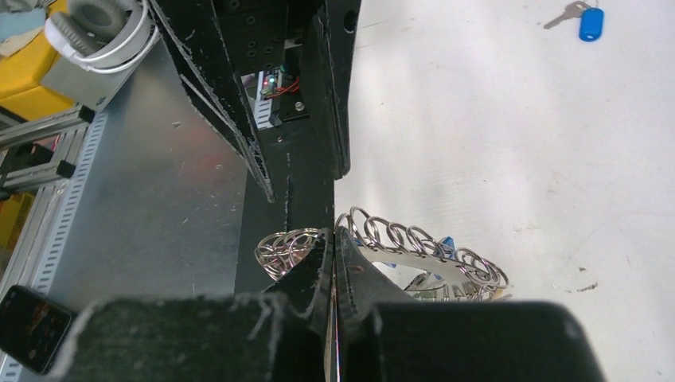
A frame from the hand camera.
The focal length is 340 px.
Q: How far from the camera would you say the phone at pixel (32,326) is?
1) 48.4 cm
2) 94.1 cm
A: 1
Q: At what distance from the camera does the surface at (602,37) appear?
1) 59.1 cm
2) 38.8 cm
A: 2
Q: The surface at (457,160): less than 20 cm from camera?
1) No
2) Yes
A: 1
